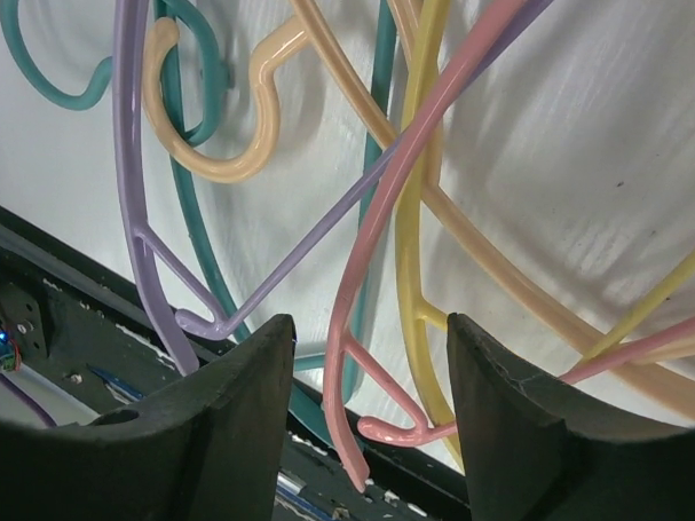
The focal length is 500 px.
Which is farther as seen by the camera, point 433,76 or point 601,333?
point 601,333

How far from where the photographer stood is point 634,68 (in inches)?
5.66

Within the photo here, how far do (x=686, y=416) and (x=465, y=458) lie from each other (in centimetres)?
11.0

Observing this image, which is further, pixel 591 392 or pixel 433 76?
pixel 591 392

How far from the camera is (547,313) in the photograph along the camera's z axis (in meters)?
0.187

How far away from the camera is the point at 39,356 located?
15.94 inches

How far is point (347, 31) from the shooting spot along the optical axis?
177mm

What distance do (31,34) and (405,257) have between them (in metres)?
0.226

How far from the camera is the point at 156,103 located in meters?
0.215

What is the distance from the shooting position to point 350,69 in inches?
6.70

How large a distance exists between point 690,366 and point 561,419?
5.57 inches

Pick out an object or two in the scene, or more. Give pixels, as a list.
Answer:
- pink hanger (338, 301)
- yellow hanger (411, 220)

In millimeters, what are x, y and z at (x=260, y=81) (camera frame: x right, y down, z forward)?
(-31, -65, 182)

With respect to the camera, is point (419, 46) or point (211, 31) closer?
point (419, 46)

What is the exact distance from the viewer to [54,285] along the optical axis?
1.171ft

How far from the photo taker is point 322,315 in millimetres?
251

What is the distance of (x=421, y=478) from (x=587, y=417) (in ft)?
0.749

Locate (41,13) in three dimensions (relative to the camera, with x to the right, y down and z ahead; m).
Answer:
(-0.147, -0.120, 0.247)
